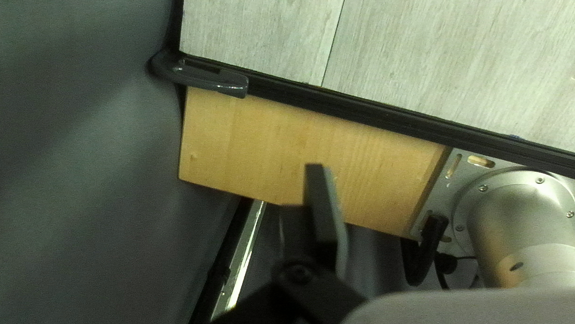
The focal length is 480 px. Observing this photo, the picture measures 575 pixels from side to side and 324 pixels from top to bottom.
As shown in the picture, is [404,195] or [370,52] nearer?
[370,52]

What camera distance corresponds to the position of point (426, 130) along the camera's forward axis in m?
0.507

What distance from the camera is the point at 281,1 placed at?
47.6cm

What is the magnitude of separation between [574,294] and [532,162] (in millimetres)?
479

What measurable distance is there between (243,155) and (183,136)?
0.240 feet

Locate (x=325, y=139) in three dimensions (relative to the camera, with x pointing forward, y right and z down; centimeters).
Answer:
(53.8, 4.2, -2.4)

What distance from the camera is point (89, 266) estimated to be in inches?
15.74

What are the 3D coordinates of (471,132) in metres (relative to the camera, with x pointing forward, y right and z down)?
(0.504, 0.189, -0.030)

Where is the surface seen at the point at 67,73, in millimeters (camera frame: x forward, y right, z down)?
(351, -162, -65)

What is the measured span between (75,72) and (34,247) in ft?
0.432

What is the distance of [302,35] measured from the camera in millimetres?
489

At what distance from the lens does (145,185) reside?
0.491 meters

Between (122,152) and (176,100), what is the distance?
11.8 cm

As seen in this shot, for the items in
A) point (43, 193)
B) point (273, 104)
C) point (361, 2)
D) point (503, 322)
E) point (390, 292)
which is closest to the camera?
point (503, 322)

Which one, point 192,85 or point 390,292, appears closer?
point 192,85

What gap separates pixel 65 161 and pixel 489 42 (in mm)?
393

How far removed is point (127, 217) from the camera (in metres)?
0.460

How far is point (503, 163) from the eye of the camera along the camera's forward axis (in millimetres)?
522

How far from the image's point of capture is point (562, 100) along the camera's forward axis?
1.591 ft

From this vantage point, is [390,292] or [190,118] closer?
[190,118]

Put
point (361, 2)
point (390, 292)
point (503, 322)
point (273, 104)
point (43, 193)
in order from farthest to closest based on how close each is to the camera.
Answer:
point (390, 292) → point (273, 104) → point (361, 2) → point (43, 193) → point (503, 322)

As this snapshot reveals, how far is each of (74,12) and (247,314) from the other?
322 mm

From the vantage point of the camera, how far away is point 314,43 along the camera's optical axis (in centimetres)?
49.1
